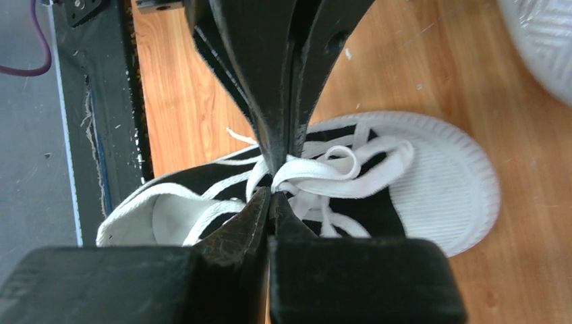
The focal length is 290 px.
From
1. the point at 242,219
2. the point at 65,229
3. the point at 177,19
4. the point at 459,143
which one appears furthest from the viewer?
the point at 65,229

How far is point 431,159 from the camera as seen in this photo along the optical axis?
145 millimetres

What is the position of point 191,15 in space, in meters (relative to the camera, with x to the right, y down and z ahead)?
(-0.035, -0.055, 0.109)

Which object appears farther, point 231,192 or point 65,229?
point 65,229

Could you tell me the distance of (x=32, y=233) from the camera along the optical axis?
39.4 centimetres

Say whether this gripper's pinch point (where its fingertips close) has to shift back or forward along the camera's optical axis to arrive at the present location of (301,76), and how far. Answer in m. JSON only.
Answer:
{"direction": "back", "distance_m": 0.051}

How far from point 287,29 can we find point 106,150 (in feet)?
1.04

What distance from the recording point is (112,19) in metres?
0.32

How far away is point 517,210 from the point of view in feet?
0.53

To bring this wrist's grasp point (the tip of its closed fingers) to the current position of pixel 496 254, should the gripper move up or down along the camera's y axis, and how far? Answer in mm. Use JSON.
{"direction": "down", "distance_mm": 36}

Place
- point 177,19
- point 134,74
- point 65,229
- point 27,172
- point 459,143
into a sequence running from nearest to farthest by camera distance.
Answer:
point 459,143, point 177,19, point 134,74, point 65,229, point 27,172

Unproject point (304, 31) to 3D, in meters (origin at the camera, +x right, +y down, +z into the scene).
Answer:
(0.006, -0.038, 0.084)

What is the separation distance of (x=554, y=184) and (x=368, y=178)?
0.356 ft

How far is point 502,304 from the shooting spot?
164mm

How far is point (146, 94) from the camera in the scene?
0.976 feet

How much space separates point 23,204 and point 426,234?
1.683ft

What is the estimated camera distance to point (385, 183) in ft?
0.45

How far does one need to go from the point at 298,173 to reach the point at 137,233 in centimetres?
15.4

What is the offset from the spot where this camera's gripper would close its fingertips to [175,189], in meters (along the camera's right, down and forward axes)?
(-0.060, 0.000, 0.027)

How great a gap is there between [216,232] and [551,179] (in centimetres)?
17.8

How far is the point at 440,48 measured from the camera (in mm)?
179

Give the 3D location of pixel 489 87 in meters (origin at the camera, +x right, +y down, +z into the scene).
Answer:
(0.121, -0.043, 0.168)

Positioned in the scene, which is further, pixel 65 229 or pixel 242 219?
pixel 65 229

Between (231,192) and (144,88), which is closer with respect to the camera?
(231,192)

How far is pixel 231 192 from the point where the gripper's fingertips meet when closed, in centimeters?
3.2

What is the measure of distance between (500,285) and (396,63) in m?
0.15

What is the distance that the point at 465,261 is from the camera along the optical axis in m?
0.17
